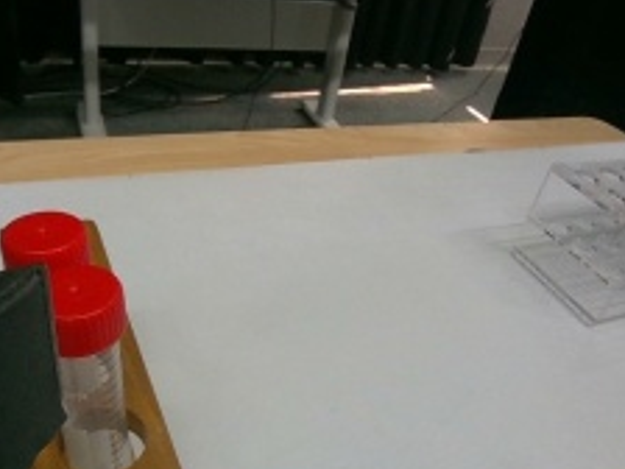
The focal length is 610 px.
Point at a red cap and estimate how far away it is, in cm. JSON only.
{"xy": [85, 286], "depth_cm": 13.7}
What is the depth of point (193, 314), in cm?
32.7
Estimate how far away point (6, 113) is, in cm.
177.9
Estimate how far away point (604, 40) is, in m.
1.302
